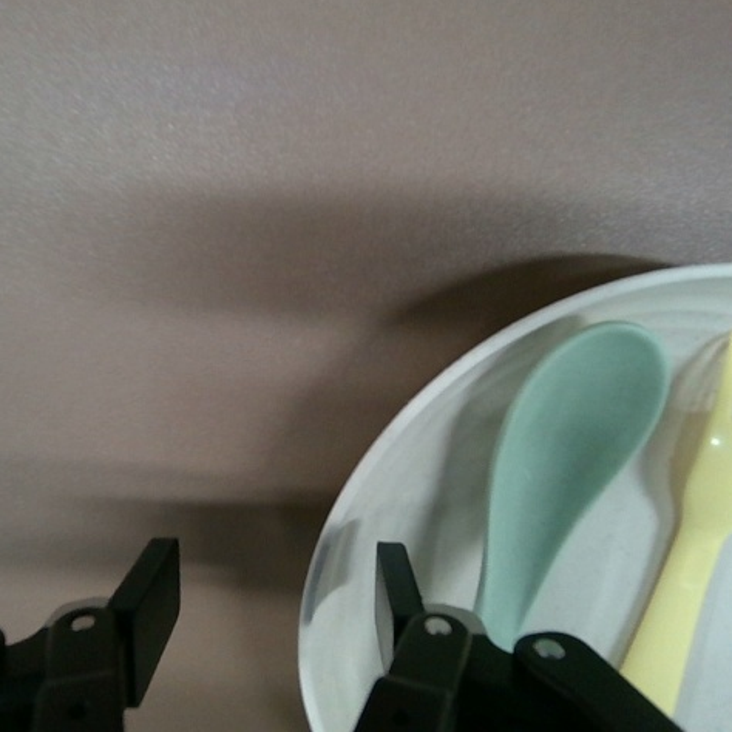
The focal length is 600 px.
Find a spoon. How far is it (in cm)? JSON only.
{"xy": [584, 411], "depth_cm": 15.1}
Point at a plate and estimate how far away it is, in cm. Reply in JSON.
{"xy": [417, 488], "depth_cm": 16.8}
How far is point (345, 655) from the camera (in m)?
0.175
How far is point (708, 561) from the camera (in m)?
0.173
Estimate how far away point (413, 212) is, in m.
0.153
